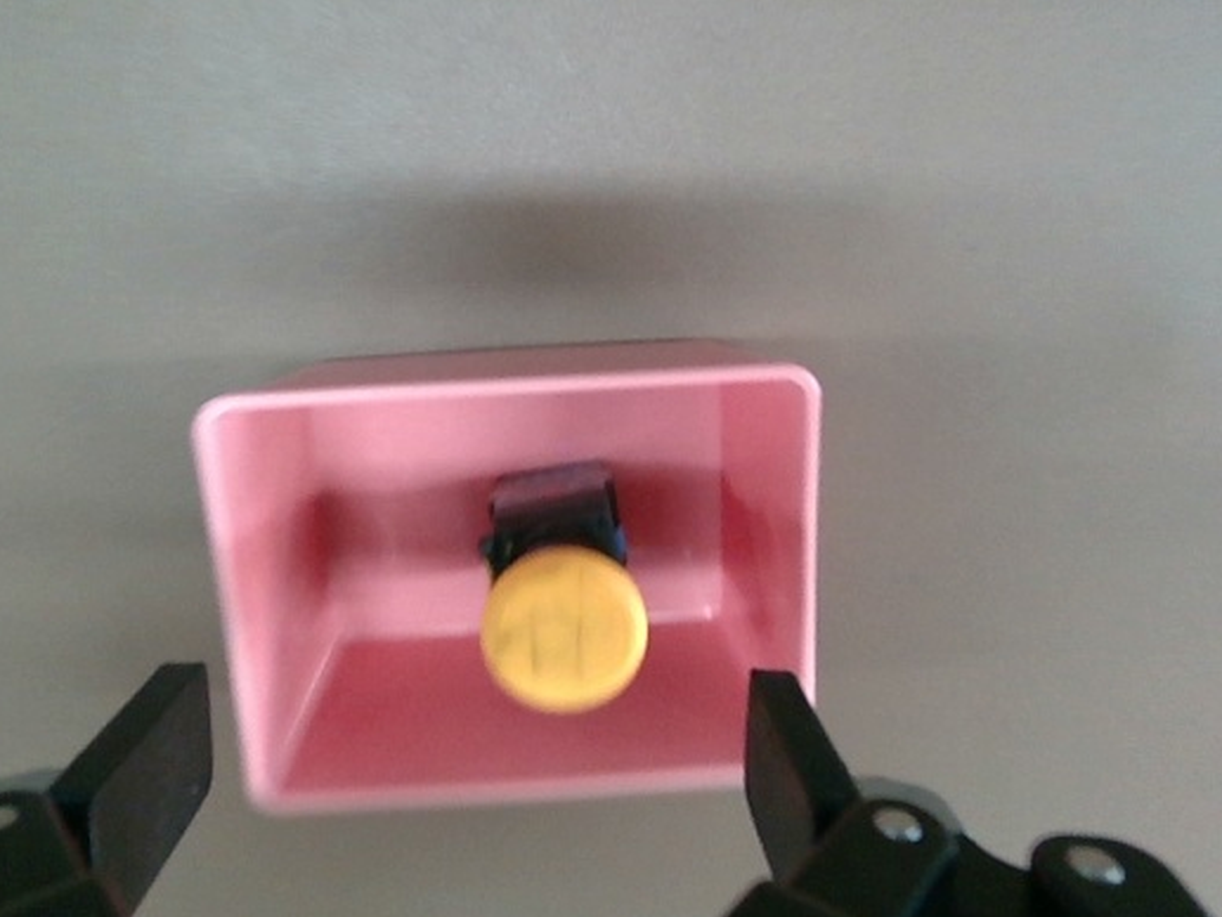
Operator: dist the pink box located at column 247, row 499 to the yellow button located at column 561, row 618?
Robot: I'd say 3.3 in.
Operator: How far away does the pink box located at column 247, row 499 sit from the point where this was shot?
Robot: 8.9 in from the camera.
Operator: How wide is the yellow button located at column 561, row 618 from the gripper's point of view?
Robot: That'd be about 1.4 in.
